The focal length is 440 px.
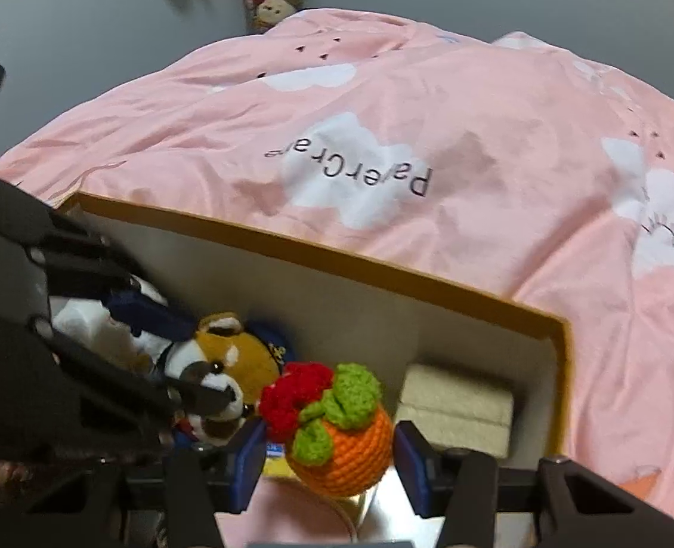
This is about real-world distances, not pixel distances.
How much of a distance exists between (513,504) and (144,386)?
0.14 m

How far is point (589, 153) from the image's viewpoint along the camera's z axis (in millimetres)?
356

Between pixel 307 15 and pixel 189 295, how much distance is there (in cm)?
85.1

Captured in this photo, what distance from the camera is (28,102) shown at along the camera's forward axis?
113.7 centimetres

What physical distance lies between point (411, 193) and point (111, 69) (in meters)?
1.52

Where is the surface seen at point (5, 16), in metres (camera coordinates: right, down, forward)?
(-1.008, -0.841, 0.921)

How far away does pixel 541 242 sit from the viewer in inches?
12.57

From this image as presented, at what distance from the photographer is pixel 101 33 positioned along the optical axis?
128.2 centimetres

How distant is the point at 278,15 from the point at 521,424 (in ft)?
6.79

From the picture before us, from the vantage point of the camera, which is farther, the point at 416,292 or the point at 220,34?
the point at 220,34

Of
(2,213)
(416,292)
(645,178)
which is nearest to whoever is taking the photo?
(2,213)

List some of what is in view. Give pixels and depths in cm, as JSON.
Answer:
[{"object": "open cardboard box", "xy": [563, 376], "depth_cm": 16.6}, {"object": "sailor cap", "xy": [225, 366], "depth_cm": 23.4}, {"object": "tan block", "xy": [456, 408], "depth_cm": 21.1}]

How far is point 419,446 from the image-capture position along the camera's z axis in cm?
10.5

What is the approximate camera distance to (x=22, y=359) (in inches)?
4.54

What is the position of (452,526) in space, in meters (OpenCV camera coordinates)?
(0.019, 0.040, 0.062)

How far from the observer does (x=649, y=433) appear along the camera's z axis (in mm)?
223

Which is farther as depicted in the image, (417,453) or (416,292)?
(416,292)

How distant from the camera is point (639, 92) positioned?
2.194 ft
